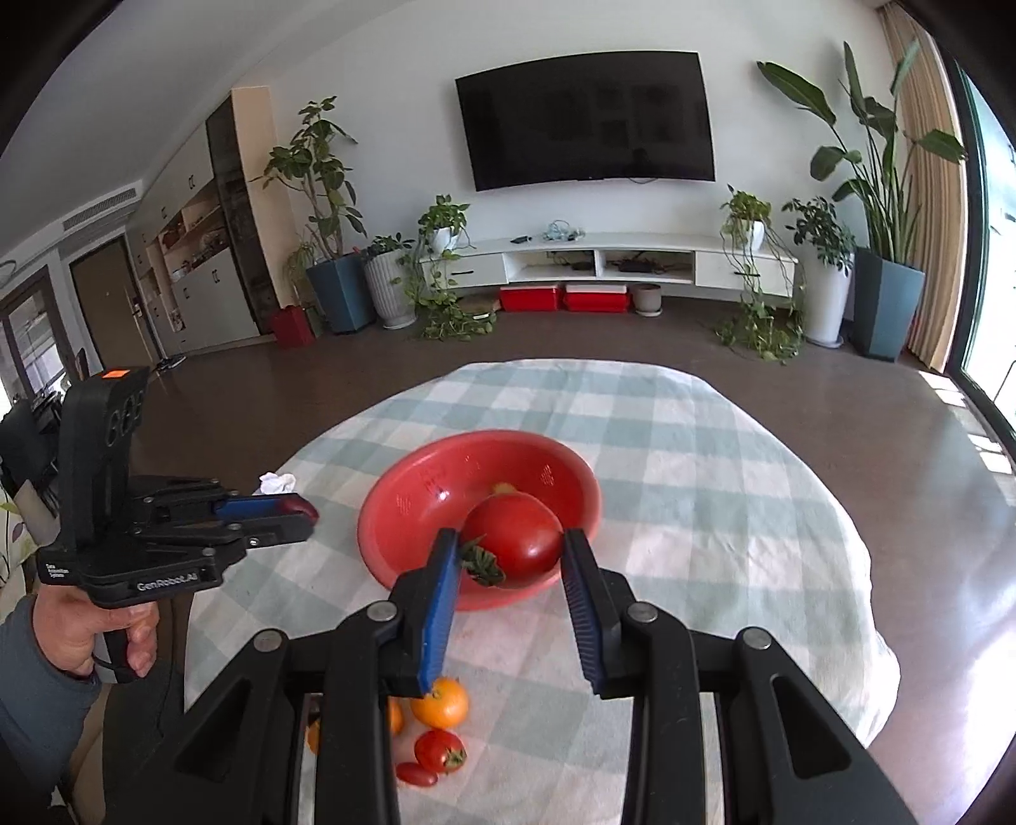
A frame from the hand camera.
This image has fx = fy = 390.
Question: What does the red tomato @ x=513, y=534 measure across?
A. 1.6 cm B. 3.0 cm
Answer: B. 3.0 cm

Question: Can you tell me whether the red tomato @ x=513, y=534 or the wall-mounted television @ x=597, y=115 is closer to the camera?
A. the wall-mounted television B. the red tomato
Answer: B. the red tomato

